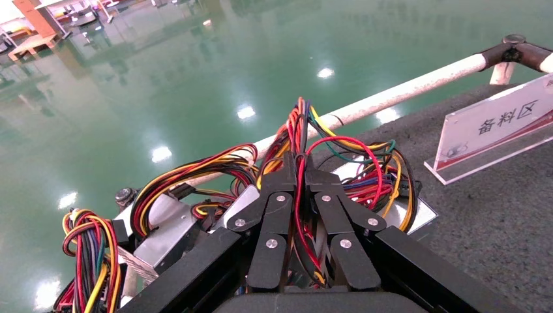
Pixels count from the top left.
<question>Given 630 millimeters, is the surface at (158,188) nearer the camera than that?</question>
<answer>yes</answer>
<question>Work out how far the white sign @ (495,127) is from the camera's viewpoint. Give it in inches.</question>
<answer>It's roughly 15.7 inches from the lens.</answer>
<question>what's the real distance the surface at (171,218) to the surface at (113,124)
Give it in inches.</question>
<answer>Somewhere around 107.4 inches.</answer>
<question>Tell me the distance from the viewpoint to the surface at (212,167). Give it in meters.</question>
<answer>The depth is 0.293 meters.</answer>
